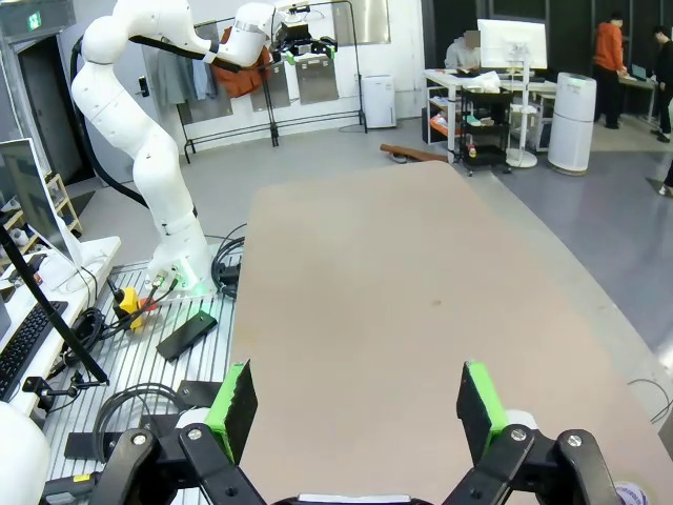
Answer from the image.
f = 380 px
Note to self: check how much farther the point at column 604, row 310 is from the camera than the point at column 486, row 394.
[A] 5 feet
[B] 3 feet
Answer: [A]
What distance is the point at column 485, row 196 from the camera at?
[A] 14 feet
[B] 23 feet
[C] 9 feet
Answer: [C]
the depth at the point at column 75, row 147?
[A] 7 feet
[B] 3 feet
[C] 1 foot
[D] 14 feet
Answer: [D]
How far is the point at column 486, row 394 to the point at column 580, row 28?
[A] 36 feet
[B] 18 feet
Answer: [B]
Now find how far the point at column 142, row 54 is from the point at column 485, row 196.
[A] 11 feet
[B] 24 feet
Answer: [A]
